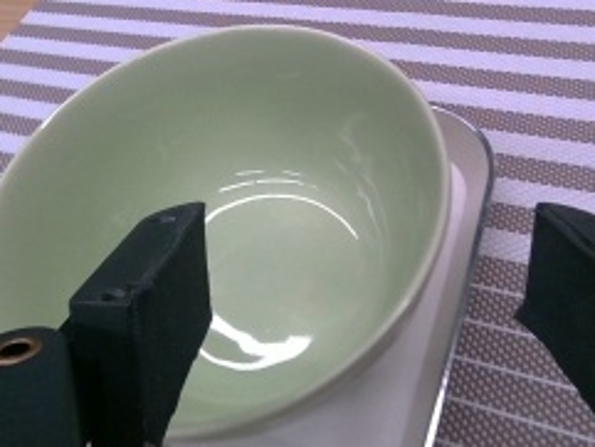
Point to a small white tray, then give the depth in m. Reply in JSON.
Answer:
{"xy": [420, 403], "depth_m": 0.151}

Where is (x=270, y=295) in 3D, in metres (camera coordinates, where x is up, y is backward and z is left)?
(-0.025, -0.191, 0.009)

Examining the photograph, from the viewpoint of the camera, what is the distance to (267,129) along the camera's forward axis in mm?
193

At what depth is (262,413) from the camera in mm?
98

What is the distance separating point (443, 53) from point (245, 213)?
4.59 inches

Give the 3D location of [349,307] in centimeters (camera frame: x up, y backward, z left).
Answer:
(-2.8, -18.2, -1.8)

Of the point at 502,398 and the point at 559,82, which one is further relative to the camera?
the point at 559,82

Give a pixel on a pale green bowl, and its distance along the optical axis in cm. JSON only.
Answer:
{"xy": [260, 196], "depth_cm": 20.8}

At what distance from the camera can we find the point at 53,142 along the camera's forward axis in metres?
0.17

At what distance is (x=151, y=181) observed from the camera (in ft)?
0.64

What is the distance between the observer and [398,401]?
0.16 m

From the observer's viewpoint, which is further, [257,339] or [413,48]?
[413,48]

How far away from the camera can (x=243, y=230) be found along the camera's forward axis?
208mm

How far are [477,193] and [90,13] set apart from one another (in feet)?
0.84

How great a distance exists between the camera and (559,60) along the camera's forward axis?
22.2 cm

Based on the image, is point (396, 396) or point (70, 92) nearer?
point (396, 396)

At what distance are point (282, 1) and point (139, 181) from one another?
0.488ft

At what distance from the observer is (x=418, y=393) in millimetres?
157
